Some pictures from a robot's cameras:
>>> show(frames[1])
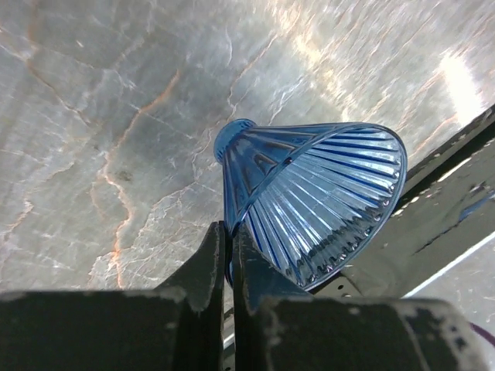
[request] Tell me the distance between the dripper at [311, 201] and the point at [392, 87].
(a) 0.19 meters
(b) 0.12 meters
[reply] b
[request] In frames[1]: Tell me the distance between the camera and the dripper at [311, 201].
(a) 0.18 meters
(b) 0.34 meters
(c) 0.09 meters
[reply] a
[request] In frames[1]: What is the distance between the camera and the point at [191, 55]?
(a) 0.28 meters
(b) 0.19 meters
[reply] b
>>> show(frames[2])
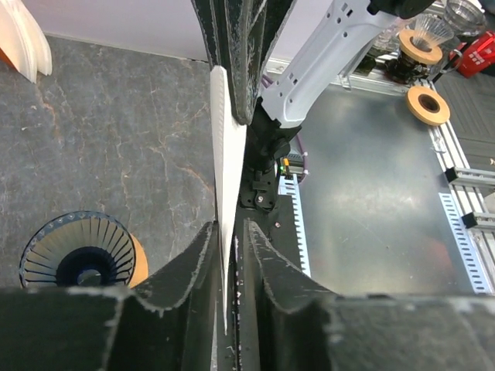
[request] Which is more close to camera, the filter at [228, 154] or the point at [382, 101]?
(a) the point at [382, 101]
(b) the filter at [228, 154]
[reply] b
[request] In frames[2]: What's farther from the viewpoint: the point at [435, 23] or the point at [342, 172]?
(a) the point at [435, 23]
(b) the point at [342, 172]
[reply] a
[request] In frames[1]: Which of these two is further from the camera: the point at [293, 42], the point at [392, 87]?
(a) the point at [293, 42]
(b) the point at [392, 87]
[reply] b
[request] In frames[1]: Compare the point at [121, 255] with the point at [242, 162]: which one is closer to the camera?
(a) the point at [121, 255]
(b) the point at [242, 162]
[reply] b
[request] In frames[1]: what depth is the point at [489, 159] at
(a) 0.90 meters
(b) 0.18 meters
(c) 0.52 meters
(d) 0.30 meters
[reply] d
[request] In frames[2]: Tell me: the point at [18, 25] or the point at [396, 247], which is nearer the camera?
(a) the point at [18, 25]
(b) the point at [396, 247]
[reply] a
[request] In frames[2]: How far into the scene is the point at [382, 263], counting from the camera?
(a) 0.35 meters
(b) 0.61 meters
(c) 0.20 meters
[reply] b
